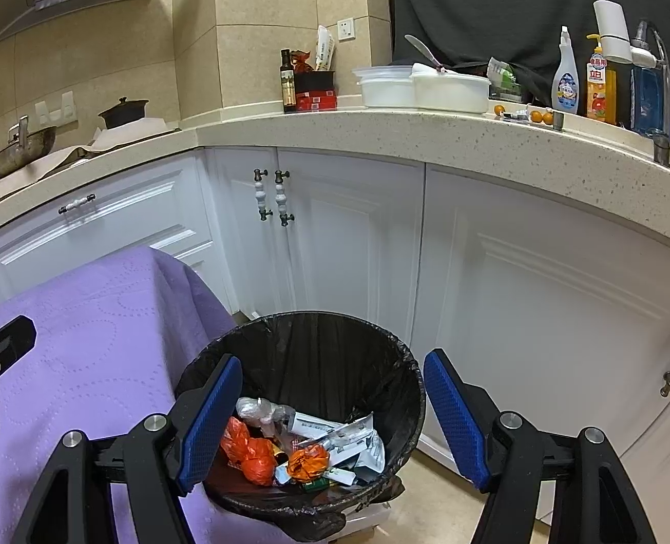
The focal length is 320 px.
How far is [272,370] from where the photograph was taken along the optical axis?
1.370ft

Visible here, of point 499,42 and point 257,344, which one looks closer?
point 257,344

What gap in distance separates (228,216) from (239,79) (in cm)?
49.4

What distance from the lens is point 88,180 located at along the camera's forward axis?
63.1 cm

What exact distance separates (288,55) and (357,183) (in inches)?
29.49

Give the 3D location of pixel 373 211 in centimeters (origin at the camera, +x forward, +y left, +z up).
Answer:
(48.6, -6.0, 9.4)

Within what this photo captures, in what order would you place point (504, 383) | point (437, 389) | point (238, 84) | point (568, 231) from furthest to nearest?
point (238, 84)
point (504, 383)
point (568, 231)
point (437, 389)

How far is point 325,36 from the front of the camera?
93.6 cm

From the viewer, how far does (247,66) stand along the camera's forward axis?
2.945ft

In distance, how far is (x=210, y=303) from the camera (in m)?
0.628

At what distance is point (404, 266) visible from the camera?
1.583 feet

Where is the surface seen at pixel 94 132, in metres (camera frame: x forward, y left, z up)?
(0.956, 1.022, 0.606)

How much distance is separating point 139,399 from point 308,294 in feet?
1.772

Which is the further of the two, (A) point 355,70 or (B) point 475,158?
(A) point 355,70

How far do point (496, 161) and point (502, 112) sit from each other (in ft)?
1.434

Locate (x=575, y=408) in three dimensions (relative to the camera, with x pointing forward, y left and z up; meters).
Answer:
(0.306, -0.328, -0.183)

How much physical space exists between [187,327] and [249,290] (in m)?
0.569

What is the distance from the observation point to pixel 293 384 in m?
0.419

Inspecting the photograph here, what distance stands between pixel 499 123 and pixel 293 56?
36.72 inches

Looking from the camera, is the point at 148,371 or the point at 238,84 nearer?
the point at 148,371

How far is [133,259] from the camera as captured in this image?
0.441 meters

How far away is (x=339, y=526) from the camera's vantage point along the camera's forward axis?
194mm

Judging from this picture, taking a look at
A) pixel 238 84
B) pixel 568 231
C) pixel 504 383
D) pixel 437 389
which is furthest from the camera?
pixel 238 84
